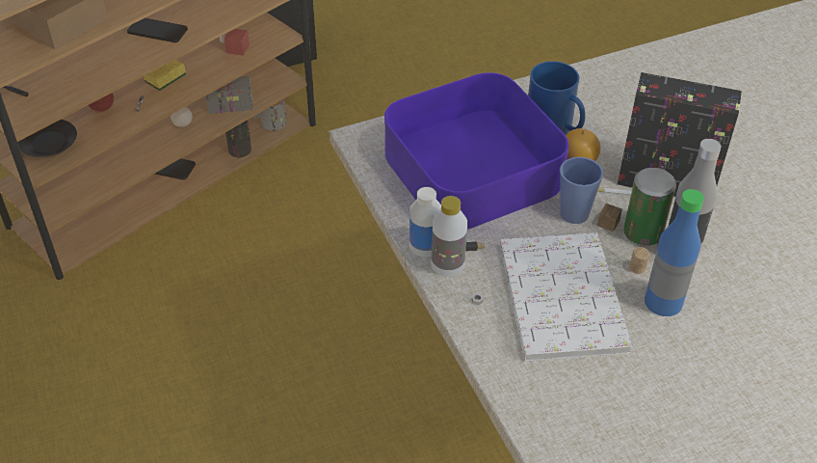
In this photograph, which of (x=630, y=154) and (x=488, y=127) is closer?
(x=630, y=154)

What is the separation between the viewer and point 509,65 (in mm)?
3327

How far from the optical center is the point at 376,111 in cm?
316.6

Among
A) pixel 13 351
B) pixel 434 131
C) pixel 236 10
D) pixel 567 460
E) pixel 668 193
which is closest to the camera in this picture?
pixel 567 460

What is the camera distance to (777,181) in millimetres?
1856

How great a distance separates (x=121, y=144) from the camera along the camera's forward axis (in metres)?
2.817

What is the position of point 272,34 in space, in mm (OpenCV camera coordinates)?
(-375, -542, 2909)

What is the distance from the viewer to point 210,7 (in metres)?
2.735

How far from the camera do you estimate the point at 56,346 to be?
2.548 m

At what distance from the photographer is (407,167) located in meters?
1.803

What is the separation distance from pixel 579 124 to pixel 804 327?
1.706 feet

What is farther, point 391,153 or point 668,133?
point 391,153

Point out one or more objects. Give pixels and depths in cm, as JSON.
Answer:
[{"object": "book", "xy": [564, 297], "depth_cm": 164.6}, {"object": "cylinder", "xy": [639, 259], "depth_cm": 168.0}]

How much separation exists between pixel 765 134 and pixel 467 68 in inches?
58.60

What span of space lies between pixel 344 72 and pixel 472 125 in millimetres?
1413

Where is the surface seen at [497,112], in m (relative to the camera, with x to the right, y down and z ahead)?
(0.167, -0.223, 1.977)

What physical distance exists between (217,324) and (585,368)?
4.138ft

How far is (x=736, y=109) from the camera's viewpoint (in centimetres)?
167.7
